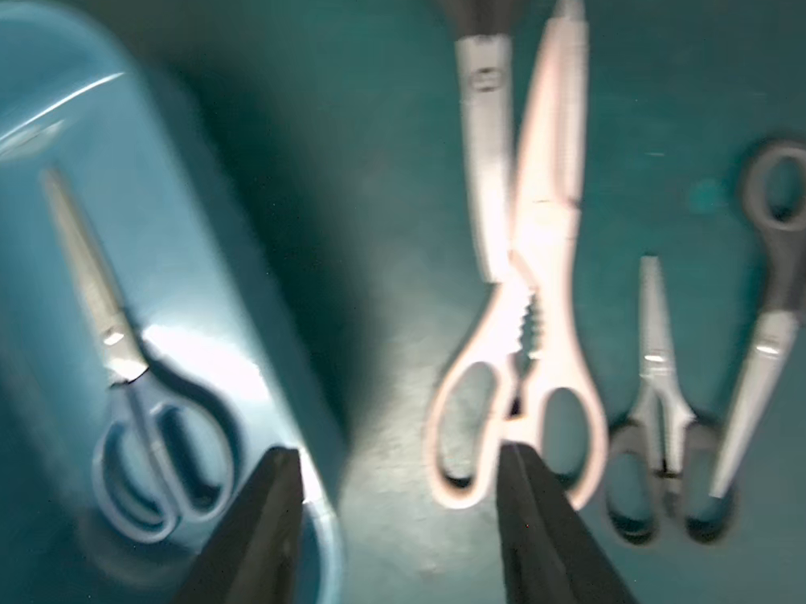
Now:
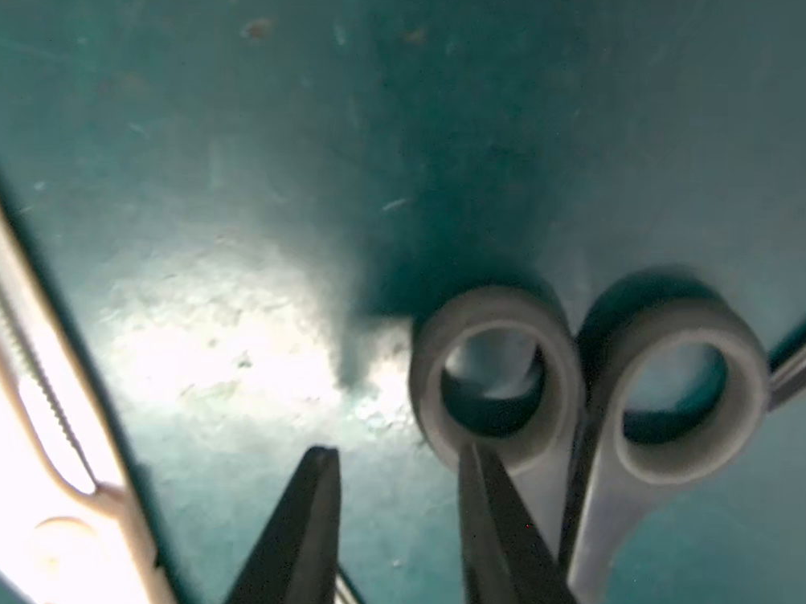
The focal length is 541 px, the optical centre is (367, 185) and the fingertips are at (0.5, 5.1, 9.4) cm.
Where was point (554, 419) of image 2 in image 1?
out of view
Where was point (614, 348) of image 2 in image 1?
out of view
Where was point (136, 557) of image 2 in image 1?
[569, 237]
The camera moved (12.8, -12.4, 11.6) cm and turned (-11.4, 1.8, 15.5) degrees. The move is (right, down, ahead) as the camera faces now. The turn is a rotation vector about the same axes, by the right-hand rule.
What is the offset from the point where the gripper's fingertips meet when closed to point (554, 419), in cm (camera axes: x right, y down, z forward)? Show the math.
In image 1: out of view, so can't triangulate
Estimated depth ≈ 10.3 cm
Right of the camera ≈ 3.5 cm
Down from the camera ≈ 4.2 cm
Offset = (right, down, depth) - fingertips = (3.5, 4.2, 10.3) - (0.5, 5.1, 9.4) = (3.0, -0.9, 0.9) cm
If I closed now, would that point be between the fingertips? maybe
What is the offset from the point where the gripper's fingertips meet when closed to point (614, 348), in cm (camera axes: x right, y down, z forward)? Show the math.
In image 1: out of view, so can't triangulate
Estimated depth ≈ 10.0 cm
Right of the camera ≈ 4.6 cm
Down from the camera ≈ 2.8 cm
Offset = (right, down, depth) - fingertips = (4.6, 2.8, 10.0) - (0.5, 5.1, 9.4) = (4.1, -2.3, 0.6) cm
If I closed now, would that point be between the fingertips? no
